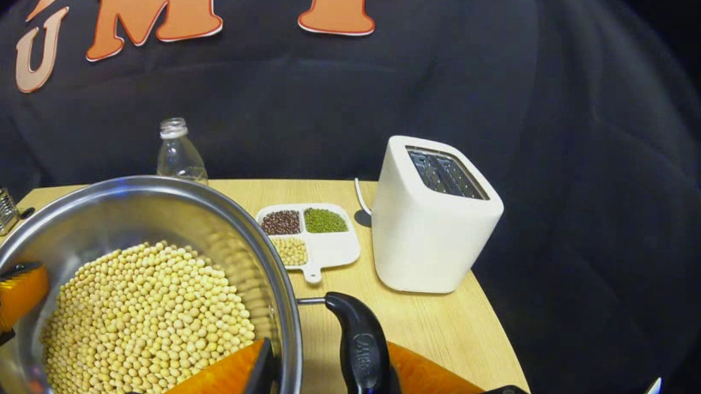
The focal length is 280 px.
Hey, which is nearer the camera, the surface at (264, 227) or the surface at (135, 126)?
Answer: surface at (264, 227)
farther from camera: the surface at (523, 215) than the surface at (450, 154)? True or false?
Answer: True.
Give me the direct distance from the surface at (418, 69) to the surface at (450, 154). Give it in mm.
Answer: 301
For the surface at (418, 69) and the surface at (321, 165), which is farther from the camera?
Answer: surface at (321, 165)
